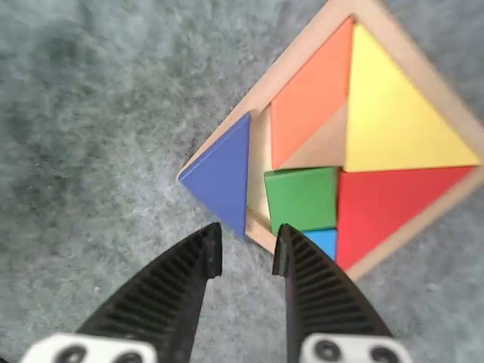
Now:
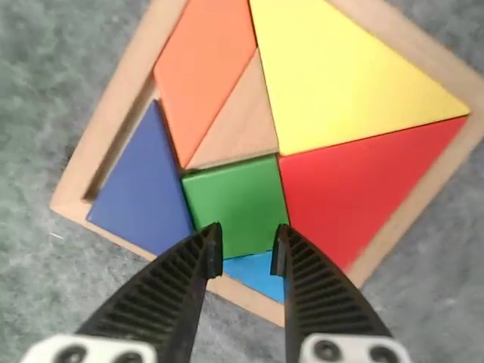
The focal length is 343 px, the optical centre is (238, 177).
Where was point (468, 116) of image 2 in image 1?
[477, 165]
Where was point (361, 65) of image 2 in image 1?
[415, 121]
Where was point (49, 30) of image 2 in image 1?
[203, 58]
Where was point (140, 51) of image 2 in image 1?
[265, 86]
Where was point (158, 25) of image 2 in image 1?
[283, 71]
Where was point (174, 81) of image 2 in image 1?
[284, 110]
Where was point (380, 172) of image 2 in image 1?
[409, 193]
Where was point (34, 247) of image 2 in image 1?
[151, 203]
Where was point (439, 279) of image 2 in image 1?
[429, 269]
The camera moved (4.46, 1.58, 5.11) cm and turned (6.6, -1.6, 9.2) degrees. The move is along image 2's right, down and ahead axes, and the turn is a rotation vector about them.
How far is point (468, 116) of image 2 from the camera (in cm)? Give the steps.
Match in image 1: (477, 165)
Lens distortion: small
Corrected for the turn = (477, 165) rotated by (-6.6, 1.6, -9.2) degrees = (489, 165)
Disparity in y = 165 - 116 = 49 px
Pixels from centre = 165 - 177 = -12 px
Depth = (focal length · move down - pixels from centre · move ahead) / disparity = (343 · 1.58 - (-12) · 5.11) / 49 = (541.94 - (-61.32)) / 49 = 603.26 / 49 = 12.3 cm
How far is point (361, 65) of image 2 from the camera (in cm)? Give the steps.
Match in image 1: (415, 121)
Lens distortion: small
Corrected for the turn = (415, 121) rotated by (-6.6, 1.6, -9.2) degrees = (416, 132)
Disparity in y = 132 - 65 = 67 px
Pixels from centre = 132 - 177 = -45 px
Depth = (focal length · move down - pixels from centre · move ahead) / disparity = (343 · 1.58 - (-45) · 5.11) / 67 = (541.94 - (-229.95)) / 67 = 771.89 / 67 = 11.5 cm
